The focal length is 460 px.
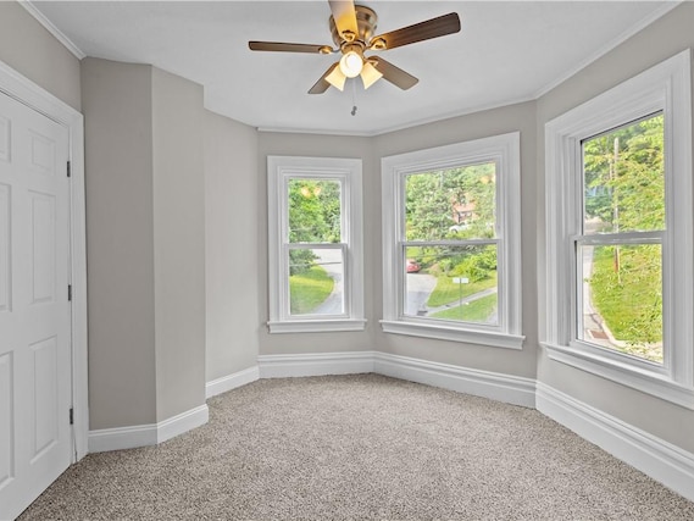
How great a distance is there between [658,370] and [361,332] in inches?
102

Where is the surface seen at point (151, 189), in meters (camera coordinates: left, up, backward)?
(1.24, 0.45, -2.87)

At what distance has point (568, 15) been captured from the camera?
2.44 m

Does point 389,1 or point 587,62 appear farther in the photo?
point 587,62

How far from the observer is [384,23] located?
8.09 ft

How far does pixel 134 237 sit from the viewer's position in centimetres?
284

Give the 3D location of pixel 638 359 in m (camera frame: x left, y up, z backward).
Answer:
(-1.68, -0.57, -2.72)

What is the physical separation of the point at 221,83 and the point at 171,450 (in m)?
2.49

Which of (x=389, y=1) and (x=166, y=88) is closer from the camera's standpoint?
(x=389, y=1)

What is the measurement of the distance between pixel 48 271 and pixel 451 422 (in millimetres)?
2735

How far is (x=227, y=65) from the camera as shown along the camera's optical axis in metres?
2.96

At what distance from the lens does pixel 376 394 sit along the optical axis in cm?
391

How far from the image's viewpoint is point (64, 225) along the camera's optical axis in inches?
99.8

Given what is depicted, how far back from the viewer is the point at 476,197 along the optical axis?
4.02 meters

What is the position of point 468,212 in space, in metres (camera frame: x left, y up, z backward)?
(-1.06, 0.42, -4.06)

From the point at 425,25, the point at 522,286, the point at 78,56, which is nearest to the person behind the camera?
the point at 425,25

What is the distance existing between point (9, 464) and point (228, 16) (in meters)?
2.42

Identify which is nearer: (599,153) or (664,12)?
(664,12)

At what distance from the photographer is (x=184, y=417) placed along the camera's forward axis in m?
3.07

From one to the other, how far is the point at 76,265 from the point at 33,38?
3.96 ft

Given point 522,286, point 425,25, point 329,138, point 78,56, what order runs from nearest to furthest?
point 425,25
point 78,56
point 522,286
point 329,138

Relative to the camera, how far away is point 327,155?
4.52 m

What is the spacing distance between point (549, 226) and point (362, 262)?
1.80 m
